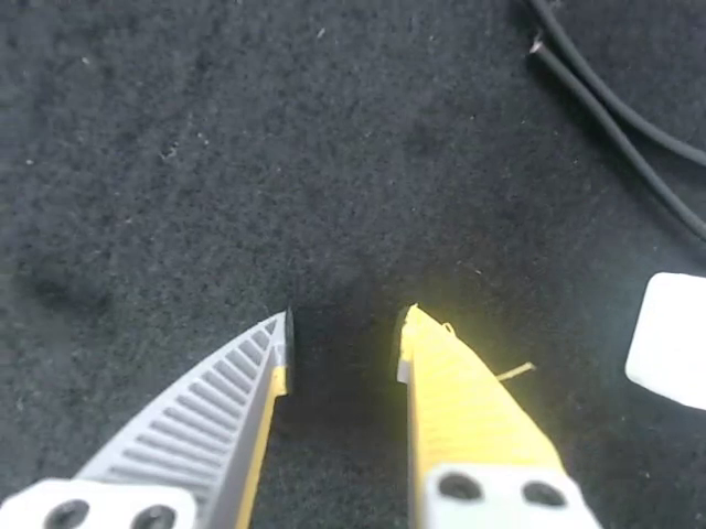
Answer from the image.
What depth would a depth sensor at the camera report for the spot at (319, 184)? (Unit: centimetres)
11cm

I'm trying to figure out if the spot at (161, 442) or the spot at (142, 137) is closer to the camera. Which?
the spot at (161, 442)

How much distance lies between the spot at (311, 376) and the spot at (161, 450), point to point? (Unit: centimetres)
5cm

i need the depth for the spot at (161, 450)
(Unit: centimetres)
7cm

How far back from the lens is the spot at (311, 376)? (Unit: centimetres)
12cm

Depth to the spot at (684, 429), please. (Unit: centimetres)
13cm

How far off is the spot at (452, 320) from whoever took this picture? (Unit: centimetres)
12cm

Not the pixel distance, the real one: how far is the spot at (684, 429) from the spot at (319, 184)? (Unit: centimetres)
11cm

